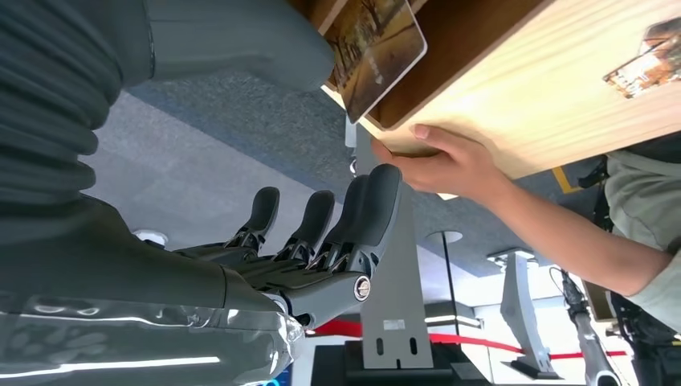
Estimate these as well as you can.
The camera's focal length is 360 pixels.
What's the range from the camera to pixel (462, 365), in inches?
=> The depth is 47.8 inches.
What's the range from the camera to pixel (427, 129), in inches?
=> The depth is 14.6 inches.
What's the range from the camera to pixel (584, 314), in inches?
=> The depth is 73.1 inches.
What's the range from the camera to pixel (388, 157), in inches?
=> The depth is 16.6 inches.
